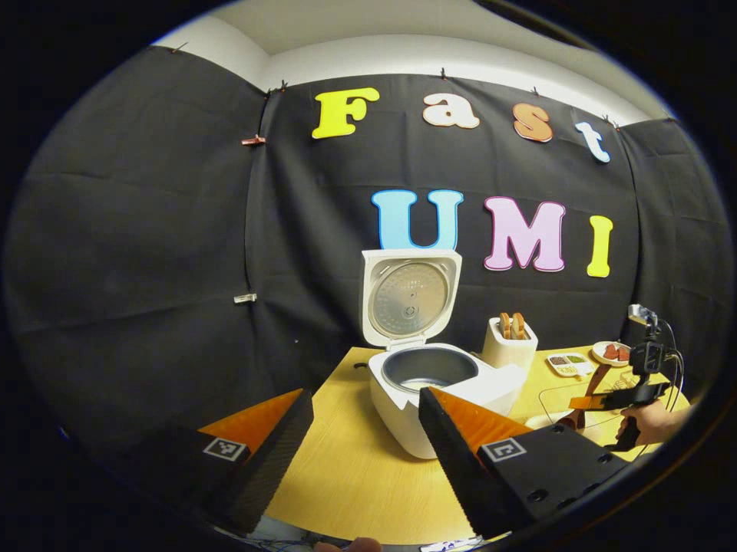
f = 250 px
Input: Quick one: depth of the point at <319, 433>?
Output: Looks like 16.3 inches.
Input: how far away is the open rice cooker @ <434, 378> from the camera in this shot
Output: Maybe 21.4 inches.
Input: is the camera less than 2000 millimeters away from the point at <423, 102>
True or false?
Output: true
